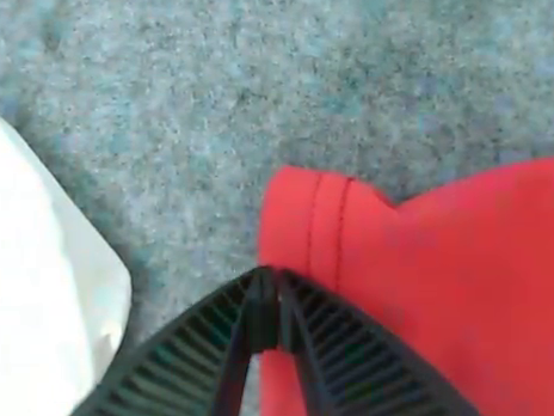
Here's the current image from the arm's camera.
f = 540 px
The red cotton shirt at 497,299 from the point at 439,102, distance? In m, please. My estimate is 0.053 metres.
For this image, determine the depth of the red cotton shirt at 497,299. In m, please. The depth is 0.132 metres.
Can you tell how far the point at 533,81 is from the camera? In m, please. Looks like 0.143 metres.
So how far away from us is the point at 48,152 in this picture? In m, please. Its depth is about 0.145 metres.
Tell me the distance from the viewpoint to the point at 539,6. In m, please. 0.141 metres.
